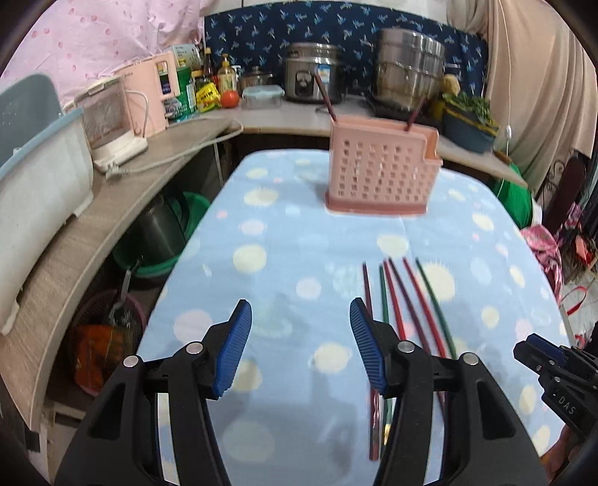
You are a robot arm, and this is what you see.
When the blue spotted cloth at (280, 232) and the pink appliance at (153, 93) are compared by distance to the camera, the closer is the blue spotted cloth.
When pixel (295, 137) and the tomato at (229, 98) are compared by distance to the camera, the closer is pixel (295, 137).
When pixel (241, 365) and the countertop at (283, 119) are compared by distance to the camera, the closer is pixel (241, 365).
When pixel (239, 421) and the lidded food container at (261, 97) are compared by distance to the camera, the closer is pixel (239, 421).
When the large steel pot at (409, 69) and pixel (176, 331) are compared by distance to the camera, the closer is pixel (176, 331).
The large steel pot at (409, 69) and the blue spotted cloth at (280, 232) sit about 70.7 cm from each other.
